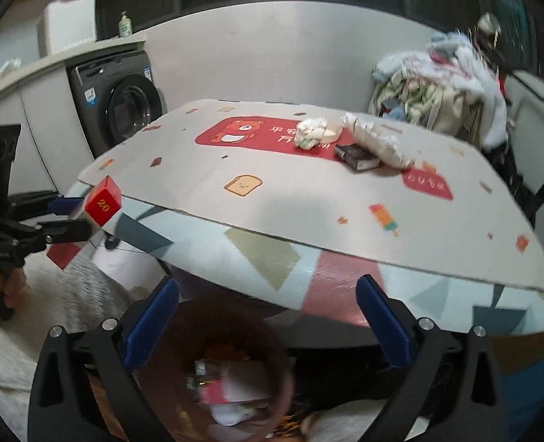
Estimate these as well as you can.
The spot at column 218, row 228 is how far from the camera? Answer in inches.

9.5 in

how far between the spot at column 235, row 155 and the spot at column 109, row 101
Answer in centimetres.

92.2 cm

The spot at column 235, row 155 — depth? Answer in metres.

0.360 m

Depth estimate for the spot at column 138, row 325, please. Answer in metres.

0.069 m

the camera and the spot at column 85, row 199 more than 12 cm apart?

yes

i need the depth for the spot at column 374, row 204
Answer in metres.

0.256 m

